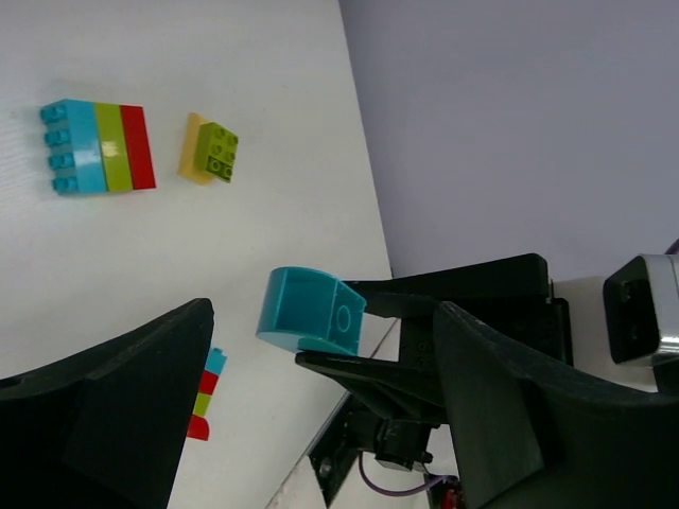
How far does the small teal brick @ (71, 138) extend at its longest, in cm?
6.1 cm
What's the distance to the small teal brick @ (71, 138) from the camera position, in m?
0.276 m
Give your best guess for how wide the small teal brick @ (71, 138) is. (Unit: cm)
3.6 cm
